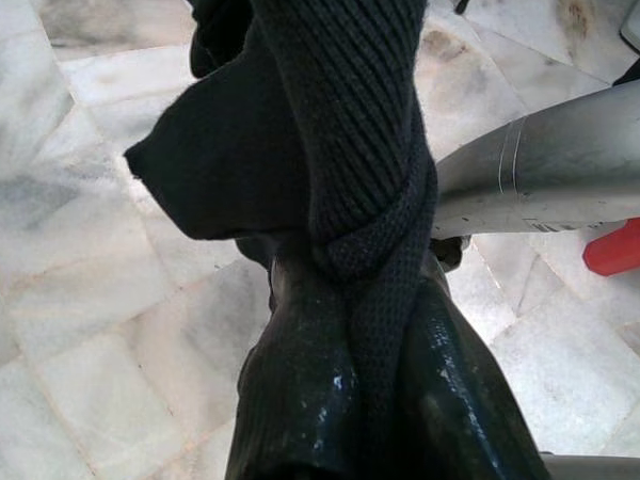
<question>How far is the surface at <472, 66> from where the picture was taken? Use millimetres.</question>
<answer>1047 mm.</answer>
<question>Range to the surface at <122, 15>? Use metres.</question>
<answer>0.962 m.</answer>
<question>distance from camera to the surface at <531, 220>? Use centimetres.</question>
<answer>33.0 cm.</answer>
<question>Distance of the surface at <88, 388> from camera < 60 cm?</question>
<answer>No.</answer>
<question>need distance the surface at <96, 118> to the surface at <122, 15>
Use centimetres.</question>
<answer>26.7 cm.</answer>
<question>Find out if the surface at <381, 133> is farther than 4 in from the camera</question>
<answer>No.</answer>
